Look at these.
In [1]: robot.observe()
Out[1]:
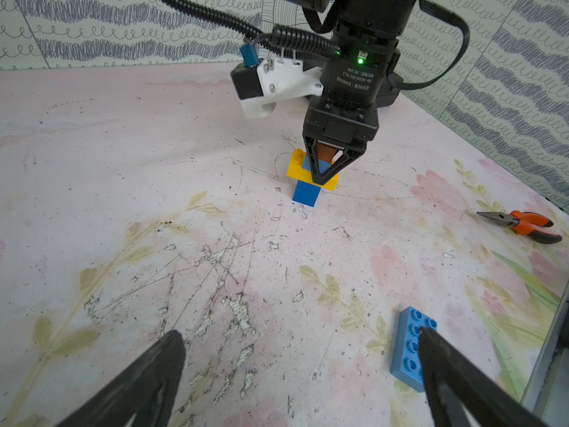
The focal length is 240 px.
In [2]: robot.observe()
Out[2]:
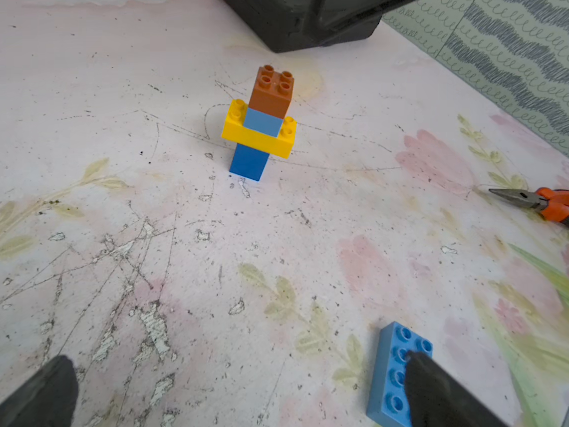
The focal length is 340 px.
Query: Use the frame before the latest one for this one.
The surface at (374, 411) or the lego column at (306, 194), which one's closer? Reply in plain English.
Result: The nearer one is the surface at (374, 411).
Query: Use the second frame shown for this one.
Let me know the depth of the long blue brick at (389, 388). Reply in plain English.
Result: Depth: 24.9cm.
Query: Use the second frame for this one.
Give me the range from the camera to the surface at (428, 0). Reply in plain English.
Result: The surface at (428, 0) sits about 69.2cm away.
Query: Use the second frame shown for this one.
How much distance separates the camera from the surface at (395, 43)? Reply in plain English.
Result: Depth: 63.2cm.
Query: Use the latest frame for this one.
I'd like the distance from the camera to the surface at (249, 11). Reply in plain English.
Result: I'd say 48.2cm.
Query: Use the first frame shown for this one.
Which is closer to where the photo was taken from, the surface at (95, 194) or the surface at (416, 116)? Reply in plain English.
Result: The surface at (95, 194) is closer.
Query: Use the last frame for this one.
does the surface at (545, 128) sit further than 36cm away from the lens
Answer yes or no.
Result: Yes.
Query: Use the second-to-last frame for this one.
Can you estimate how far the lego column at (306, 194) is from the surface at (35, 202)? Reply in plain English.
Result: Looks like 29.6cm.
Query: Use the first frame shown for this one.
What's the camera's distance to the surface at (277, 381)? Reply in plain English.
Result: Around 21.1cm.
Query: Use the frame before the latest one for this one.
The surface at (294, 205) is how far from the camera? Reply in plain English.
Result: 33.2cm.
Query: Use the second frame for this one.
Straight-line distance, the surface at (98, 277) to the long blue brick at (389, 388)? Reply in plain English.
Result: Around 21.5cm.
